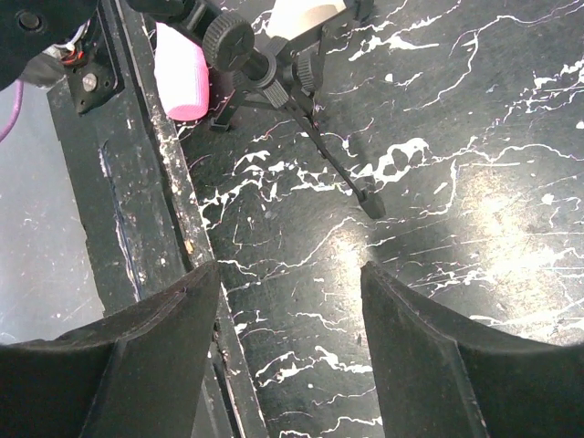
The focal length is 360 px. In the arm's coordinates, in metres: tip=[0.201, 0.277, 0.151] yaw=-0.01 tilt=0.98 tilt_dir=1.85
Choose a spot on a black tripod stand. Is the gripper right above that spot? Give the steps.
Black tripod stand: at (275, 78)
Where the gripper would land: (359, 257)
Offset right in the picture ≈ -0.022 m
Offset up in the picture ≈ 0.100 m
Picture right, in the arm's axes = (cos(yaw), sin(yaw)) = (cos(-0.01), sin(-0.01)) = (1.000, -0.010)
Picture up, in the arm's axes = (-sin(yaw), cos(yaw)) = (0.010, 1.000)
Move = offset right × picture right + offset up × picture up = -0.022 × (1.000, -0.010) + 0.100 × (0.010, 1.000) = (-0.021, 0.100) m
Goal = tip + move = (0.201, 0.277) + (-0.021, 0.100) = (0.180, 0.377) m
Length of the move = √((-0.021)² + 0.100²) = 0.102 m
Lined up (within 0.02 m)? 0.102 ≥ 0.02, so no
